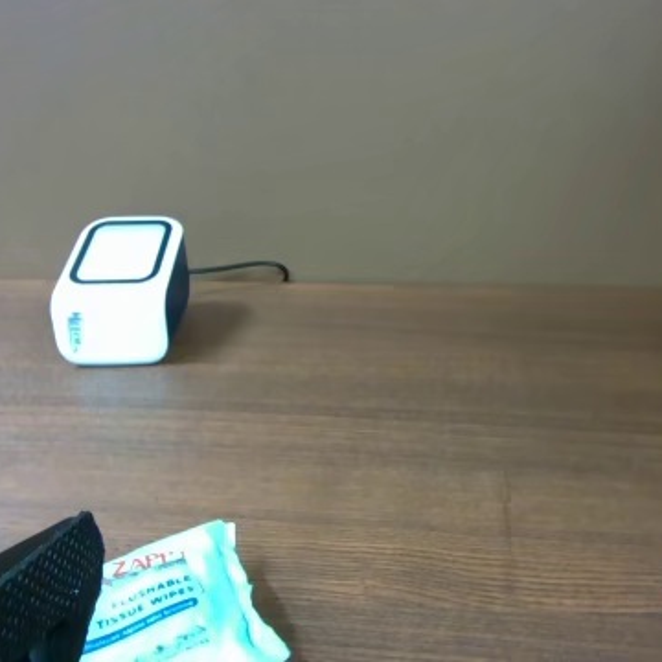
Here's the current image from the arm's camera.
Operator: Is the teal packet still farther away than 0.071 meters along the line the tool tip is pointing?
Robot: Yes.
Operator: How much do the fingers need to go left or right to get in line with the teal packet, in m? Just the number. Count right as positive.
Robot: -0.090
